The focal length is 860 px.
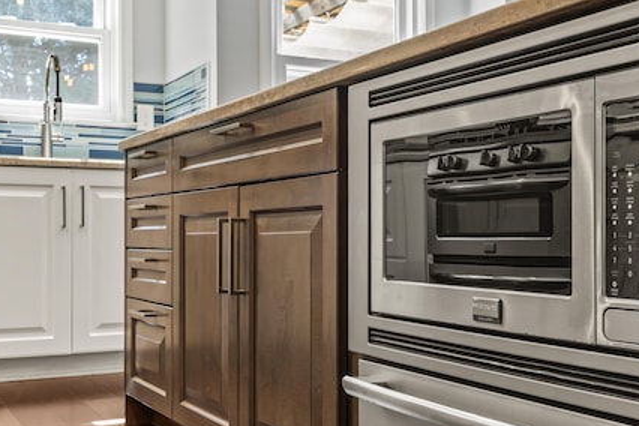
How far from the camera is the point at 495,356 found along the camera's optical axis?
3.80ft

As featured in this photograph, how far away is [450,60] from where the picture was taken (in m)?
1.27

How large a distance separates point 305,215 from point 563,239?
71cm

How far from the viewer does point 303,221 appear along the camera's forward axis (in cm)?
169

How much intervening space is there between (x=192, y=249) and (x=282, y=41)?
2.08 metres

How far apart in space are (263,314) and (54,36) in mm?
2923

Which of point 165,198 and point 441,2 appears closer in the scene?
point 165,198

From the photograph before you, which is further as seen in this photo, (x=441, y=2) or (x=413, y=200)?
(x=441, y=2)

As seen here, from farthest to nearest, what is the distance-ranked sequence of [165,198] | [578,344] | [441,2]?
[441,2] → [165,198] → [578,344]

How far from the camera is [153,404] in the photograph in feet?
8.21

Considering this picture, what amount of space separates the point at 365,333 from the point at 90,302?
2437 millimetres

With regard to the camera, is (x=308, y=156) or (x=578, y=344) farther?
(x=308, y=156)

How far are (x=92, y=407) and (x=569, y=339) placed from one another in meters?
2.35

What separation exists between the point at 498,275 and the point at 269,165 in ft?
2.51

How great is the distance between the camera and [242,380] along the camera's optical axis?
1.92 meters

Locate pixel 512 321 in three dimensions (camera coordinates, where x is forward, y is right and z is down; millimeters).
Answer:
(1128, 256, 144)

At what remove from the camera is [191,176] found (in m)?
2.28

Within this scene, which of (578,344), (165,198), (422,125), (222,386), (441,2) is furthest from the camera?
(441,2)

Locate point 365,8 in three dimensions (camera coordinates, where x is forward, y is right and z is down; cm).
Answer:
(441, 23, -104)

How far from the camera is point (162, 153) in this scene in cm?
251

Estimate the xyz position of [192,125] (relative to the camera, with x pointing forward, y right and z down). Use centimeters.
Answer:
(225, -33, -23)

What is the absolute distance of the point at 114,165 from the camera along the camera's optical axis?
3.71m

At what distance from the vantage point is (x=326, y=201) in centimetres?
160
